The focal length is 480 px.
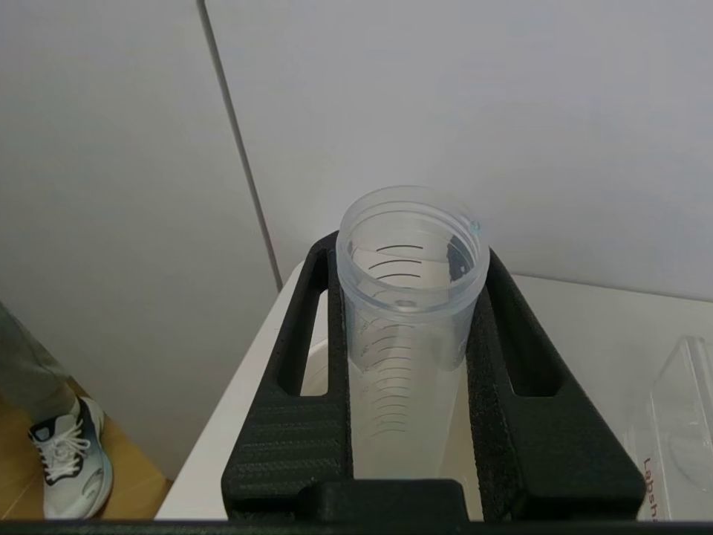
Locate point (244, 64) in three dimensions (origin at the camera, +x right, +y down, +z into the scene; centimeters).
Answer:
(-6.1, -11.1, 26.0)

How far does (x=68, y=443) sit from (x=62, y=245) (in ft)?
2.227

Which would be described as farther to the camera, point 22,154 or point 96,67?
point 22,154

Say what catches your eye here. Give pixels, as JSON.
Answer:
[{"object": "empty clear test tube", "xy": [407, 312]}]

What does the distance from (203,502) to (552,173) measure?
238 mm

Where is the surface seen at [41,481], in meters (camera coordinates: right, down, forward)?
(-0.686, 0.466, 1.038)

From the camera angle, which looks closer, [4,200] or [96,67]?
[96,67]

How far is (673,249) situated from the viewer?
259 millimetres

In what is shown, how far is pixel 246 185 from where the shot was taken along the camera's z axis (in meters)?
0.327

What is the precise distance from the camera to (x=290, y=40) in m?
0.242

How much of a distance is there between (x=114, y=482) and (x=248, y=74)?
1.060 metres

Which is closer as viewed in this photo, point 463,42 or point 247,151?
point 463,42

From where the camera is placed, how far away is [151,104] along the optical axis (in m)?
0.303

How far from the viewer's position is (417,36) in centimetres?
22.2

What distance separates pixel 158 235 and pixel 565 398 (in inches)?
15.56

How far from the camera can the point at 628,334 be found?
0.868 ft

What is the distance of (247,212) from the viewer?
1.144 ft

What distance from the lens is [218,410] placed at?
26.3 cm
